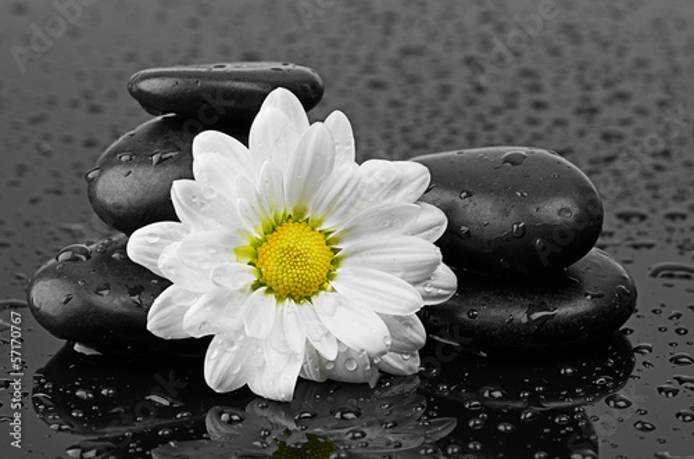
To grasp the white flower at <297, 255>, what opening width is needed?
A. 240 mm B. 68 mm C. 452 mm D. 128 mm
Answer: B.
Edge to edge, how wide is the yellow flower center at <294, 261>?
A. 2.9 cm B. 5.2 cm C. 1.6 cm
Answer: C.
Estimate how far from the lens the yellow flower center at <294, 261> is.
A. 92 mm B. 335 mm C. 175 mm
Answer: B.
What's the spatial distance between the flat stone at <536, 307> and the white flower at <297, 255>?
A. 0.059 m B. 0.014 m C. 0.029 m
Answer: A.
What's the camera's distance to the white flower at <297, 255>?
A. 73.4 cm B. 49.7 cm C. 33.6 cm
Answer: C.
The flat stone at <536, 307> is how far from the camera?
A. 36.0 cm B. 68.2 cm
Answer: A.
